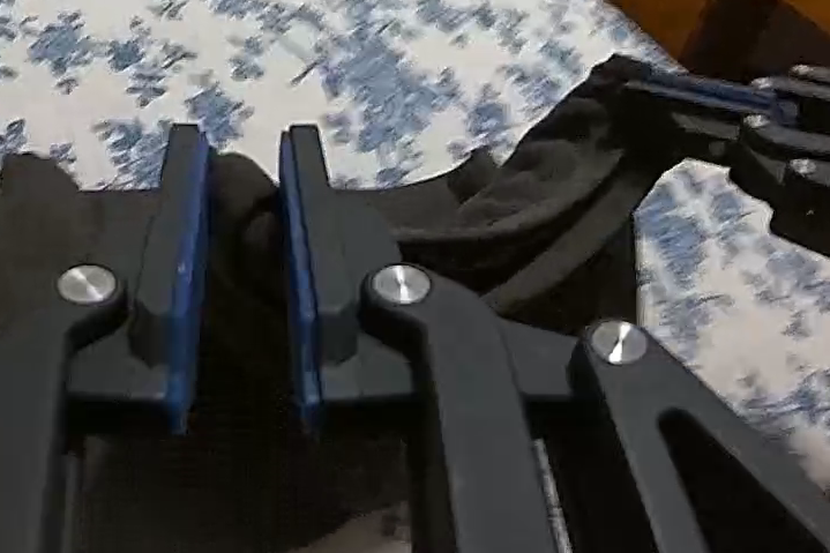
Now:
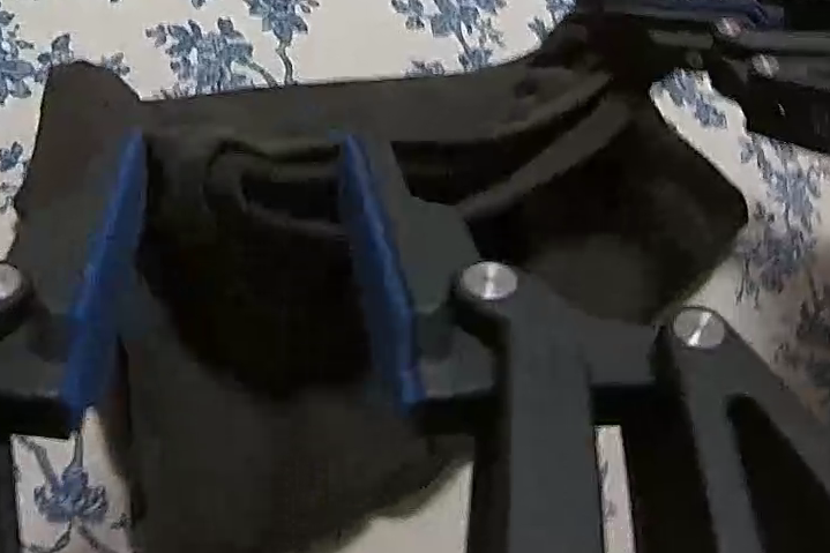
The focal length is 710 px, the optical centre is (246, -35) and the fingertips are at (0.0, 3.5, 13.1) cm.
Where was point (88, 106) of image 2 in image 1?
[38, 190]
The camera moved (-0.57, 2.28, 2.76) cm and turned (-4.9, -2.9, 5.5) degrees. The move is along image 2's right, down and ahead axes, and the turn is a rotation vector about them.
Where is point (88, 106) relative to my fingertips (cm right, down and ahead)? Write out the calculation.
In image 1: (38, 190)
Lens distortion: too large to triangulate
Depth by eye ≈ 22.1 cm
Right of the camera ≈ -5.1 cm
Down from the camera ≈ 4.5 cm
From the fingertips = (right, down, depth) - fingertips = (-5.1, 4.5, 22.1) - (0.0, 3.5, 13.1) = (-5.1, 1.0, 9.0) cm
If I closed now, would that point be between the fingertips? no
